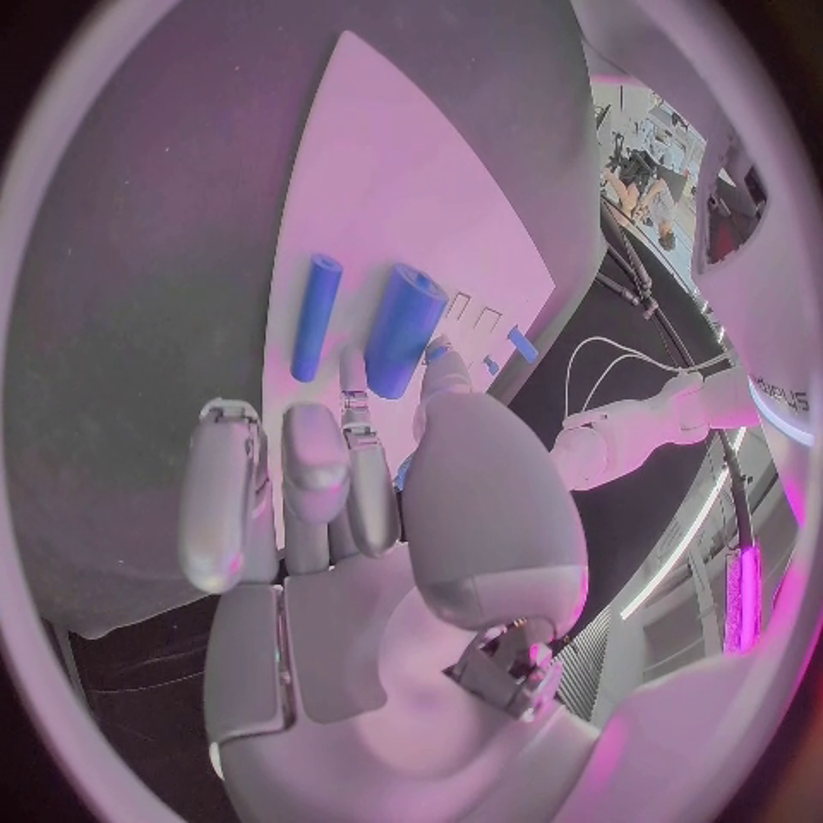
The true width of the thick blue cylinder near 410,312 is 1.2 in.
